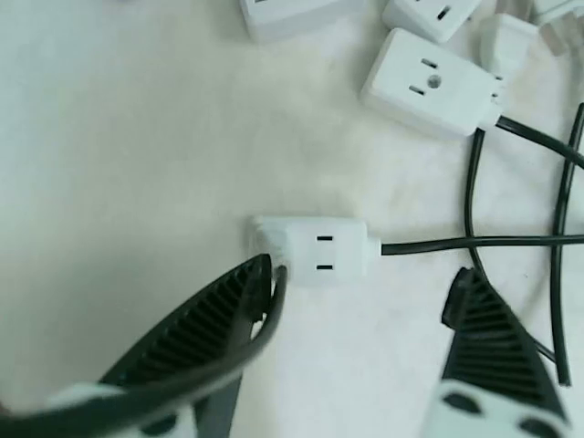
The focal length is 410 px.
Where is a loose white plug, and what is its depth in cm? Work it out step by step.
Location: (506, 41)
Opposite edges: (480, 38), (525, 59)
Span in pixels = sqrt((525 - 480)**2 + (59 - 38)**2) = 50 px
Real span ~ 2.2 cm
Depth = focal length * real span / span in pixels = 410 * 2.2 / 50 = 18.0 cm
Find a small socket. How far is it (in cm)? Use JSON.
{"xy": [324, 251], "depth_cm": 17.3}
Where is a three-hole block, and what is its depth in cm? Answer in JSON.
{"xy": [438, 87], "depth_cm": 16.7}
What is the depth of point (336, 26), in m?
0.183
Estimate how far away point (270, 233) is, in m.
0.178
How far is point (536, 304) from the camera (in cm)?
19.4
